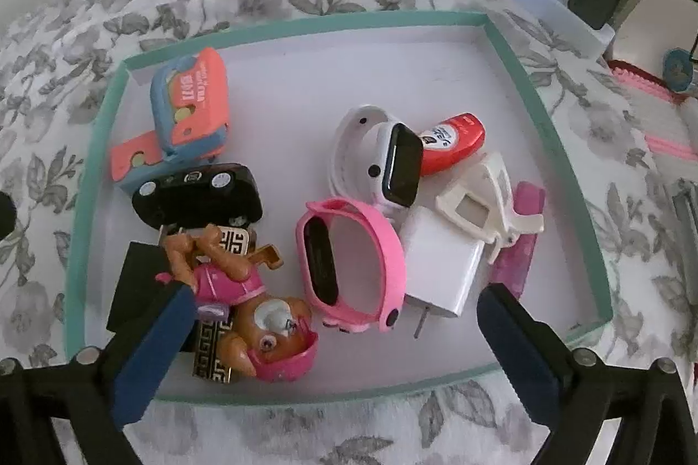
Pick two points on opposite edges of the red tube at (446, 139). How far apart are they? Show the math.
Physical size ≈ 2.5 cm
Edge pixels: (438, 124), (458, 162)
Size in the image = √((458 − 438)² + (162 − 124)²) = 43 px
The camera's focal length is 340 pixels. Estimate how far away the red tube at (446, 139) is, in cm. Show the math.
Depth = focal length × physical size ÷ size in the image = 340 × 2.5 ÷ 43 = 19.8 cm
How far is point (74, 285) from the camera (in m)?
0.151
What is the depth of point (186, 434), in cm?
13.8
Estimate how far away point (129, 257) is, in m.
0.156
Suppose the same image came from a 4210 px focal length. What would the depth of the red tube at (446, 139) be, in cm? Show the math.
Depth = focal length × physical size ÷ size in the image = 4210 × 2.5 ÷ 43 = 244.8 cm
